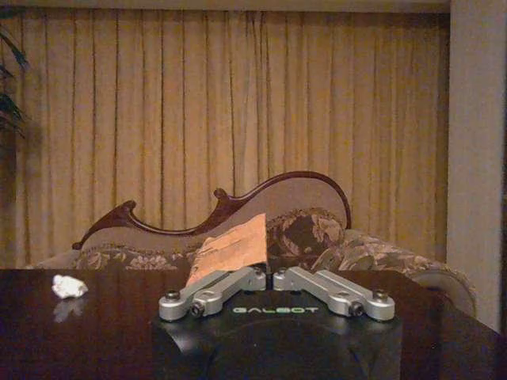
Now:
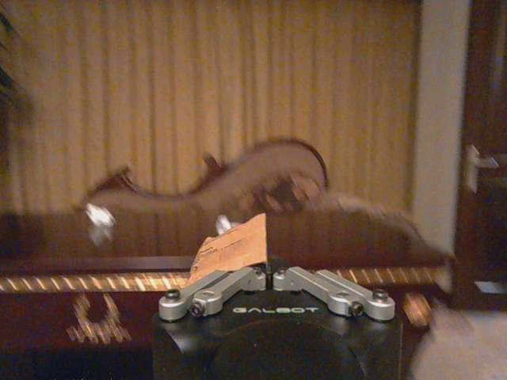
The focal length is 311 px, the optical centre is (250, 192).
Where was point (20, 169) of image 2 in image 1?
[24, 199]
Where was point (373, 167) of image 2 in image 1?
[398, 199]
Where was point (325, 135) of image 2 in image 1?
[345, 165]
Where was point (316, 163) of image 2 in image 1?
[337, 197]
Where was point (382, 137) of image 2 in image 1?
[407, 166]
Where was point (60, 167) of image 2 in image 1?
[65, 198]
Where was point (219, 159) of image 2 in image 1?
[231, 192]
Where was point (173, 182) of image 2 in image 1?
[181, 218]
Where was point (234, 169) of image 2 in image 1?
[247, 202]
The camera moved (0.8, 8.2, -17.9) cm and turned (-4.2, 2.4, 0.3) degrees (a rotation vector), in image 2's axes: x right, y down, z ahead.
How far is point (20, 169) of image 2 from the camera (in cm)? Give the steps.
Match in image 1: (24, 199)
Lens distortion: small
Without the rotation = (24, 199) rotated by (4.2, -2.4, -0.3) degrees = (3, 177)
Parallax in x = 3 - 20 = -17 px
Pixels from centre = 3 - 250 = -247 px
Depth = (focal length · move right - pixels from centre · move ahead) / parallax = (311 · 0.8 - (-247) · (-17.9)) / (-17) = (248.8 - 4421.3) / (-17) = -4172.5 / (-17) = 245.4 cm
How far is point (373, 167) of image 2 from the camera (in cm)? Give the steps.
Match in image 1: (398, 199)
Lens distortion: small
Without the rotation = (398, 199) rotated by (4.2, -2.4, -0.3) degrees = (382, 176)
Parallax in x = 382 - 373 = 9 px, too small to triangulate
Depth ≈ 266.5 cm
